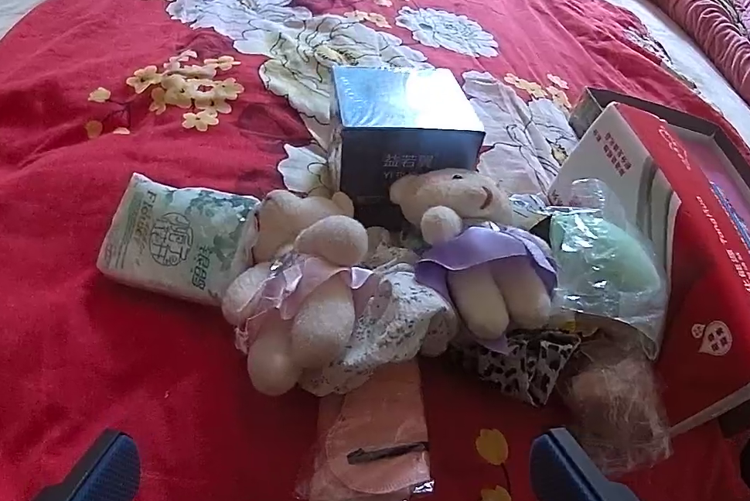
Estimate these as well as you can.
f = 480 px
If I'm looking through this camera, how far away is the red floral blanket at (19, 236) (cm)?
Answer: About 21.9 cm.
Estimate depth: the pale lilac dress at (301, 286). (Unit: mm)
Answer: Roughly 172 mm from the viewpoint.
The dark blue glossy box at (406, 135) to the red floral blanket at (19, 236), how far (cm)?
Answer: Around 21.5 cm.
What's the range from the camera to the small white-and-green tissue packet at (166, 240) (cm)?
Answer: 21.3 cm or so.
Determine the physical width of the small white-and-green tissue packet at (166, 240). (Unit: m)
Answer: Maybe 0.052 m.
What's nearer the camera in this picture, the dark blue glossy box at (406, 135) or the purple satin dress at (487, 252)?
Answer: That would be the purple satin dress.
